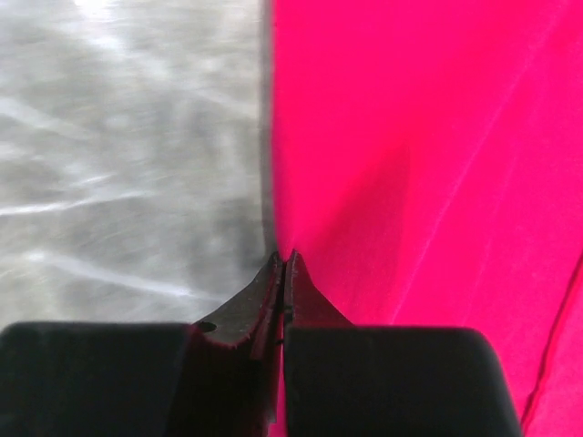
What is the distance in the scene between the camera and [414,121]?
0.130m

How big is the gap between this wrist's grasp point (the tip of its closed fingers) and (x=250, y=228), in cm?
2.0

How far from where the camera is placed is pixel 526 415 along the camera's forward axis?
0.210 m

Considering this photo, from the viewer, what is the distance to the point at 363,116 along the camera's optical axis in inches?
4.98

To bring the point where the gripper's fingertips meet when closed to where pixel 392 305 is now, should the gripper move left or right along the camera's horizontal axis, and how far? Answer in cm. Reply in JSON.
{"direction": "right", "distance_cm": 4.8}

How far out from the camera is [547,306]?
0.181 m

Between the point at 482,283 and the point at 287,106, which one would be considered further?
the point at 482,283

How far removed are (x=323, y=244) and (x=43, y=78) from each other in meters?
0.109

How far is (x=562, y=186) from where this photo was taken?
155mm

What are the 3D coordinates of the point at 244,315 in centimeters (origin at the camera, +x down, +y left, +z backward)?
(2.3, 1.3, -8.3)

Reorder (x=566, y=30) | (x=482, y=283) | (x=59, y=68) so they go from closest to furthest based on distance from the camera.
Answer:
(x=59, y=68), (x=566, y=30), (x=482, y=283)

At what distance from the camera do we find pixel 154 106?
0.118 meters

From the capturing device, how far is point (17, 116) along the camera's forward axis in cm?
11.2

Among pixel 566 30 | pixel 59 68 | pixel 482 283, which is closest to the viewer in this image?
pixel 59 68

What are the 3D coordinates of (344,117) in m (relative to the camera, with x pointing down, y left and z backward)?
(-0.035, -0.016, -0.126)

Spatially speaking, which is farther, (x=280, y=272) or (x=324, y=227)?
(x=324, y=227)

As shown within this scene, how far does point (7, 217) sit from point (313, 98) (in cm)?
11.3

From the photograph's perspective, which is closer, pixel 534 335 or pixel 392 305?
pixel 392 305

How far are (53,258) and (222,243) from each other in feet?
0.203

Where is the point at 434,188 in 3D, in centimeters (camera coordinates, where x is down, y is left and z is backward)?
(-1.1, -5.4, -14.2)

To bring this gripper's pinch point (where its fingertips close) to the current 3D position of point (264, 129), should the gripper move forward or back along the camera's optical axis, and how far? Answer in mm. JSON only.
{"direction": "back", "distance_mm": 20}

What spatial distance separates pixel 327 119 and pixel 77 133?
0.274 ft

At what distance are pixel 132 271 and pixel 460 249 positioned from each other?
138 millimetres

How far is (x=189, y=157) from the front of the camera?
0.418ft

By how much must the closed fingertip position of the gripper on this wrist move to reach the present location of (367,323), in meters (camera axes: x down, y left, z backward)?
(0.031, -0.037, -0.018)

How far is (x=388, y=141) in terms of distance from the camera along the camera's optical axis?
0.132m

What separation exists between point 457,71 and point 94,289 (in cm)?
15.8
